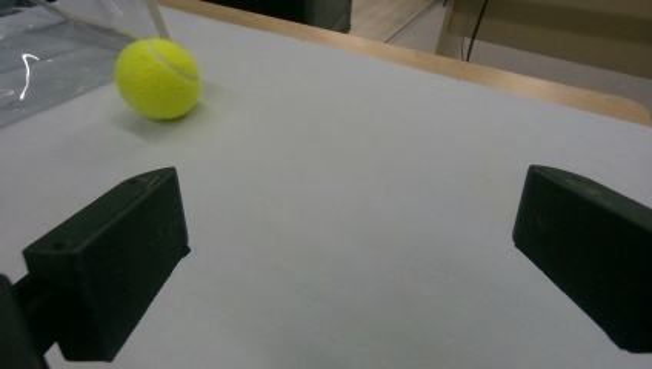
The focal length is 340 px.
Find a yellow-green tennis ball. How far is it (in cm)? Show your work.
Position in the image: (157, 79)
Opposite edges: (130, 106), (185, 51)
Size in pixels = sqrt((185 - 130)**2 + (106 - 51)**2) = 78 px
Real size ~ 6.3 cm
Distance from the camera = focal length * real size / size in pixels = 340 * 6.3 / 78 = 27.5 cm
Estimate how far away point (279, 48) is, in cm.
41.7
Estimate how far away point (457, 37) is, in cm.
145.3
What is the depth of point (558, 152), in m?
0.274
